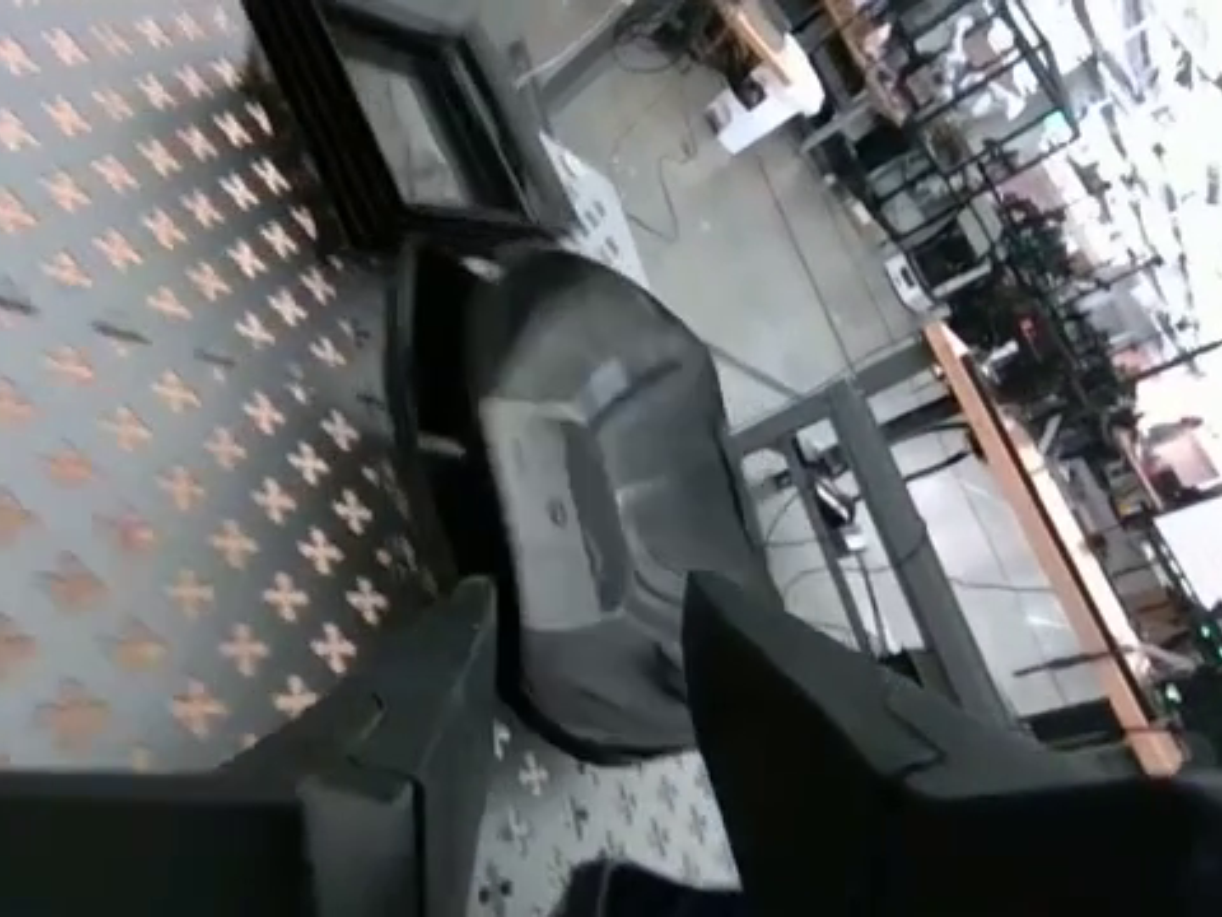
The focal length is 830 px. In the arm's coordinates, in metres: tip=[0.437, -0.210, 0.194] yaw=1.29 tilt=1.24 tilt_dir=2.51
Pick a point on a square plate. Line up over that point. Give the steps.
Square plate: at (416, 115)
Spot straight below the gripper: (390, 700)
Gap right in the image ~ -0.027 m, ignoring height (the point only appears right of the landing spot because of the viewpoint)
Gap up in the image ~ 0.122 m
Image right, in the arm's axes = (cos(yaw), sin(yaw)) = (cos(1.29), sin(1.29)) = (0.277, 0.961)
Image up, in the arm's axes = (-sin(yaw), cos(yaw)) = (-0.961, 0.277)
Move = gap right * image right + gap up * image up = -0.027 * (0.277, 0.961) + 0.122 * (-0.961, 0.277) = (-0.125, 0.008) m
Target = tip + move = (0.437, -0.210) + (-0.125, 0.008) = (0.312, -0.202) m
Length of the move = sqrt((-0.125)**2 + 0.008**2) = 0.125 m
Lined up already (within 0.02 m)? 0.125 >= 0.02, so no
